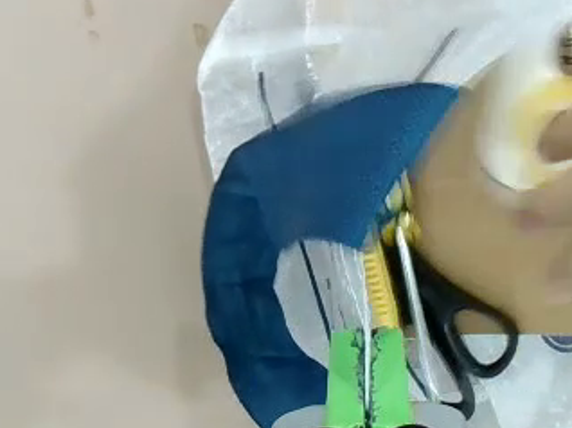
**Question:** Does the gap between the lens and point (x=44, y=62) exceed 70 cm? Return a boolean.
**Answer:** False

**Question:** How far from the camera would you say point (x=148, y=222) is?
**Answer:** 32.2 cm.

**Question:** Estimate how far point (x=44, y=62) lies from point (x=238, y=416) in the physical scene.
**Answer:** 20.6 cm.

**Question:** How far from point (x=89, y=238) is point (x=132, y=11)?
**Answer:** 11.5 cm.

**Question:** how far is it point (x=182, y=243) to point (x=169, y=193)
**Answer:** 2.6 cm.

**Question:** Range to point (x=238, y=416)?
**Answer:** 33.5 cm.

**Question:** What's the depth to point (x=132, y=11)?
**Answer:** 31.8 cm.

